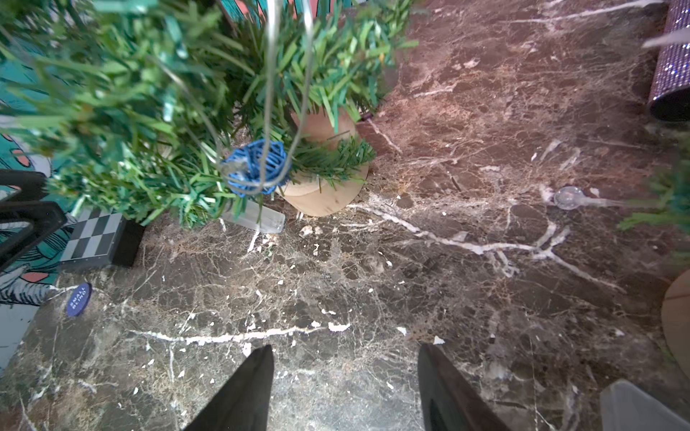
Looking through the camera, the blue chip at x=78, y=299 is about 38.3 cm away.
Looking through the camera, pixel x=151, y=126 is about 10.9 cm away.
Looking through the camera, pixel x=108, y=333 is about 33.2 cm away.
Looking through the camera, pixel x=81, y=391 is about 31.2 cm away.
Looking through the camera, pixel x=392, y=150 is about 27.3 cm away.
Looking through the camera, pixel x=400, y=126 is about 28.1 cm away.
